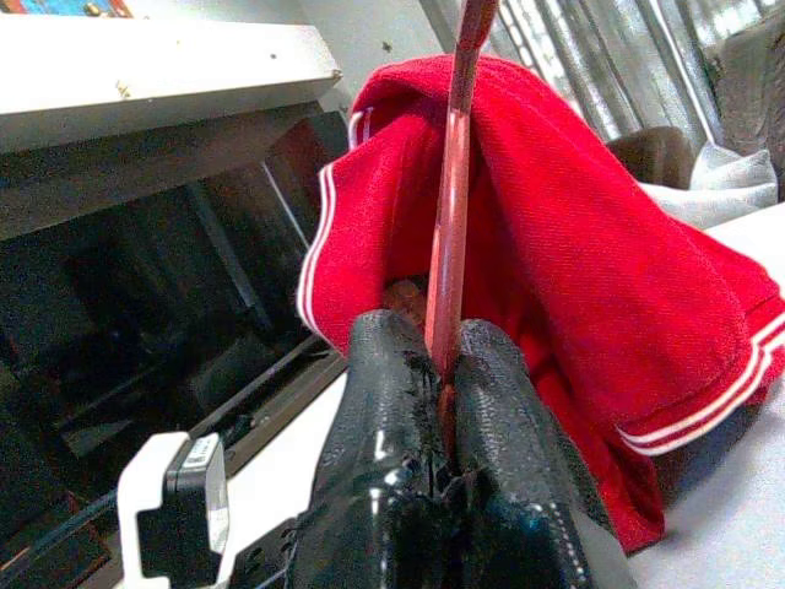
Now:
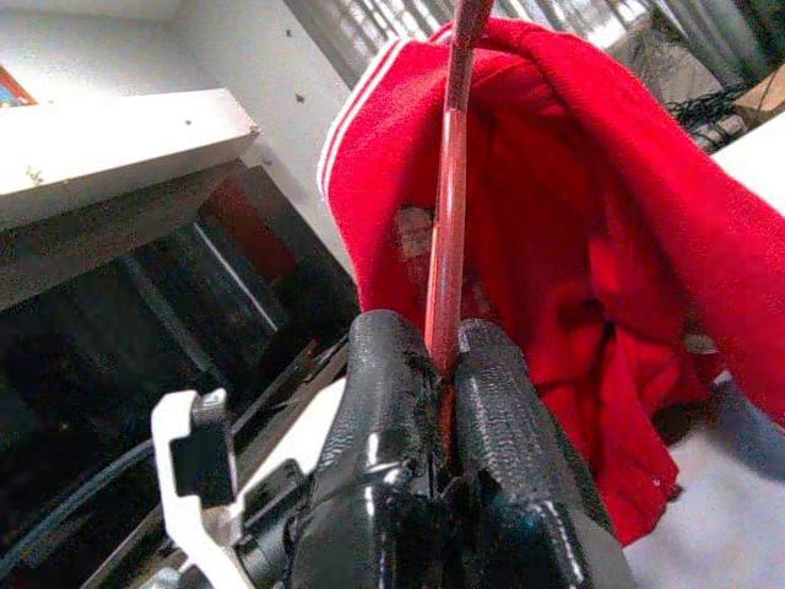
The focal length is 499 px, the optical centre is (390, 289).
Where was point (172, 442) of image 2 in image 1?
moved
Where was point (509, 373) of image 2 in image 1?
on the gripper
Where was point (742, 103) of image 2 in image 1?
out of view
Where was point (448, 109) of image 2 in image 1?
on the gripper
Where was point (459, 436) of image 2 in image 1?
on the gripper
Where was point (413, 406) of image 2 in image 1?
on the gripper
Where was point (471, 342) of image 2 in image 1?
on the gripper
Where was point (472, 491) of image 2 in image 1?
on the gripper
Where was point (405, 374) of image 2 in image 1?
on the gripper
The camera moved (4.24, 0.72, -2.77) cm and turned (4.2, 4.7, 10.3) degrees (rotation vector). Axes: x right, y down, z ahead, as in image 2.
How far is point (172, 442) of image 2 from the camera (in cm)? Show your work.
Same point in image 1: it moved, so can't triangulate
Depth by eye ≈ 20.9 cm
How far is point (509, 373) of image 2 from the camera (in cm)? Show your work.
Same point in image 1: it moves with the camera, so can't triangulate
Depth by eye ≈ 7.4 cm
